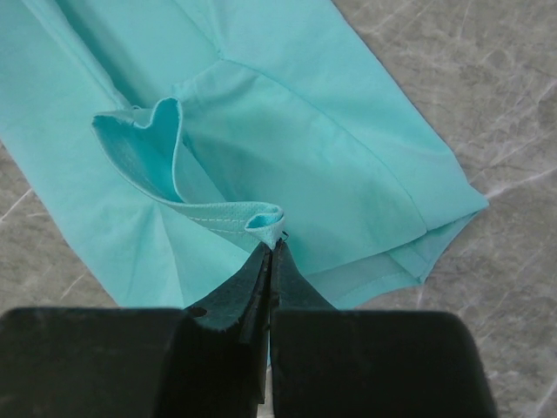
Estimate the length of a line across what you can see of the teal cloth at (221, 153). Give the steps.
Physical size: about 32.7 cm
Endpoints: (10, 153), (452, 153)
Size in the image = 452 - 10 = 442 px
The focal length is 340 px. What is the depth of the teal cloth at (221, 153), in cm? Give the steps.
Depth = focal length * physical size / size in the image = 340 * 32.7 / 442 = 25.2 cm
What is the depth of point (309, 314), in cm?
3.4
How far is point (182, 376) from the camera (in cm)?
3.5
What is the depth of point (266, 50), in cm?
23.0
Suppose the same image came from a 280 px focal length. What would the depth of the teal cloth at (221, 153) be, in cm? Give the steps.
Depth = focal length * physical size / size in the image = 280 * 32.7 / 442 = 20.7 cm
